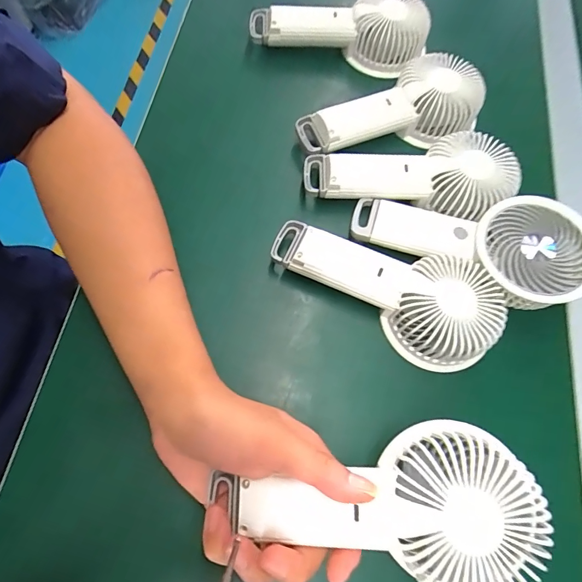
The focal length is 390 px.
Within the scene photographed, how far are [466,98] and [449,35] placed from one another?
1.563 ft

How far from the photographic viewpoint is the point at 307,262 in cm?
29.7

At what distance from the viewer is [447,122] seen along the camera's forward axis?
0.362 m

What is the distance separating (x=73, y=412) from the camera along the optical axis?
266 mm

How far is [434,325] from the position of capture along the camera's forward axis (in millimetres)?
281

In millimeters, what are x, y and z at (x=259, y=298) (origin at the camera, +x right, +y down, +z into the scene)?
(-27, 6, 326)

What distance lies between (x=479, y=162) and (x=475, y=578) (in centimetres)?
28.9

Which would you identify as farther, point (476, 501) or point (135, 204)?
point (135, 204)

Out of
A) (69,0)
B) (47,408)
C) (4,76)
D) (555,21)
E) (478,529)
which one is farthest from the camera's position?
(69,0)

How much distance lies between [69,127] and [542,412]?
41.4 cm

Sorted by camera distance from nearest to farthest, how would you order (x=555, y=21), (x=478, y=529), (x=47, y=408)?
(x=478, y=529) → (x=47, y=408) → (x=555, y=21)

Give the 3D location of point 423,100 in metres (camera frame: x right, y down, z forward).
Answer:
(0.122, -0.175, 0.355)

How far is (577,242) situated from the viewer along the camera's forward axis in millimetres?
300

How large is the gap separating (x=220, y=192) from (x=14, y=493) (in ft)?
1.624

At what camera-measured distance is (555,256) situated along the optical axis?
0.294 meters

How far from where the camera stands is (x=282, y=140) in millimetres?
509

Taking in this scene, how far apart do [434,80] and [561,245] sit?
0.603ft

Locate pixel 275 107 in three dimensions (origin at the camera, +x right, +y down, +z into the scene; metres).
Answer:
(-0.018, -0.221, 0.464)

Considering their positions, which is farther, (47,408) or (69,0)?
(69,0)

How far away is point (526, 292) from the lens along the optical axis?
284 mm

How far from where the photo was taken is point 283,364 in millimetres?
296

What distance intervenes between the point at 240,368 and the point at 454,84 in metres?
0.312

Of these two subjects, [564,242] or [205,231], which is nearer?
[564,242]
